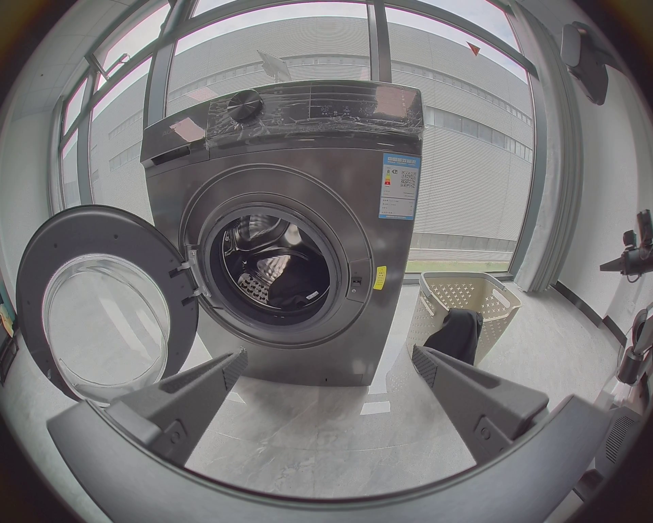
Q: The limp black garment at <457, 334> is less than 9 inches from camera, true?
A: No.
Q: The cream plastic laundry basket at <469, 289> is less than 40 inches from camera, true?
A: Yes.
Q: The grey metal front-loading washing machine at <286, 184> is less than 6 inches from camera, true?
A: No.
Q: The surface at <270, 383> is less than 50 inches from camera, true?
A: Yes.
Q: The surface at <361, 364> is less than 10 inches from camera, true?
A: No.
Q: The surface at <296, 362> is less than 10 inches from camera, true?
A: No.
